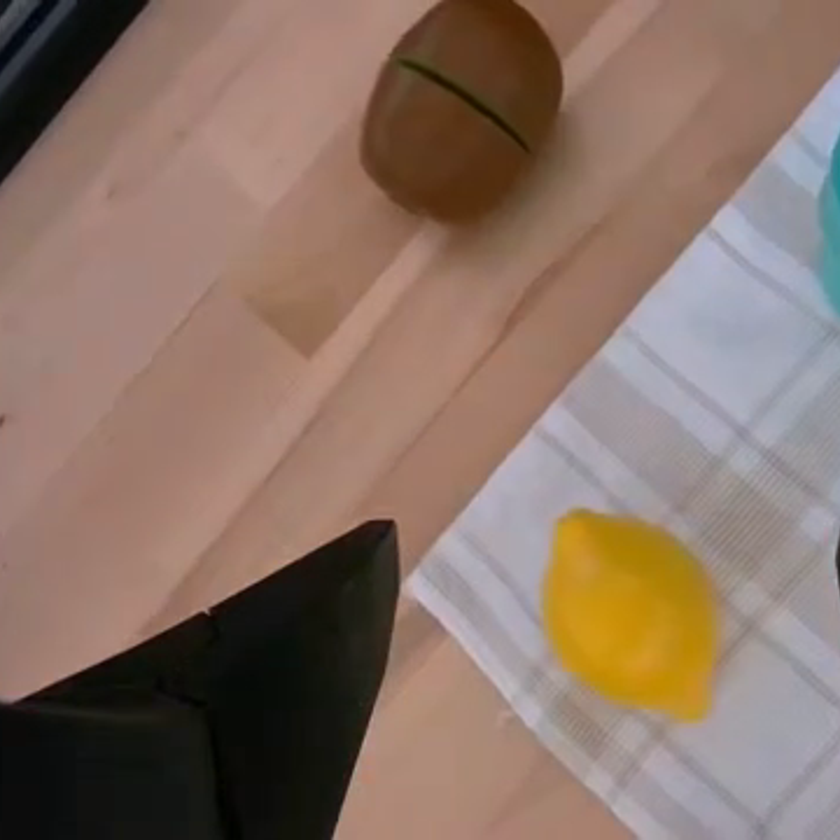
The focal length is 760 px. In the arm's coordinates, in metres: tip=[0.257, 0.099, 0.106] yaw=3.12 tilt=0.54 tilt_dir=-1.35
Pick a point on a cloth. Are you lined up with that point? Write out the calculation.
Cloth: pixel (782, 467)
Where the gripper would land: (621, 561)
Gap right in the image ≈ 0.045 m
Gap up in the image ≈ 0.025 m
Image right, in the arm's axes = (cos(yaw), sin(yaw)) = (cos(3.12), sin(3.12)) = (-1.000, 0.022)
Image up, in the arm's axes = (-sin(yaw), cos(yaw)) = (-0.022, -1.000)
Move = gap right × image right + gap up × image up = 0.045 × (-1.000, 0.022) + 0.025 × (-0.022, -1.000) = (-0.046, -0.024) m
Goal = tip + move = (0.257, 0.099) + (-0.046, -0.024) = (0.211, 0.075) m
Distance to move = √((-0.046)² + (-0.024)²) = 0.052 m
Lined up (within 0.02 m)? 0.052 ≥ 0.02, so no
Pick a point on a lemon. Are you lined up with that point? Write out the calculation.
Lemon: pixel (631, 612)
Where the gripper would land: (621, 561)
Gap right in the image ≈ 0.002 m
Gap up in the image ≈ -0.012 m
Image right, in the arm's axes = (cos(yaw), sin(yaw)) = (cos(3.12), sin(3.12)) = (-1.000, 0.022)
Image up, in the arm's axes = (-sin(yaw), cos(yaw)) = (-0.022, -1.000)
Move = gap right × image right + gap up × image up = 0.002 × (-1.000, 0.022) + (-0.012) × (-0.022, -1.000) = (-0.002, 0.012) m
Goal = tip + move = (0.257, 0.099) + (-0.002, 0.012) = (0.255, 0.111) m
Distance to move = √((-0.002)² + 0.012²) = 0.012 m
Lined up (within 0.02 m)? 0.012 < 0.02, so yes
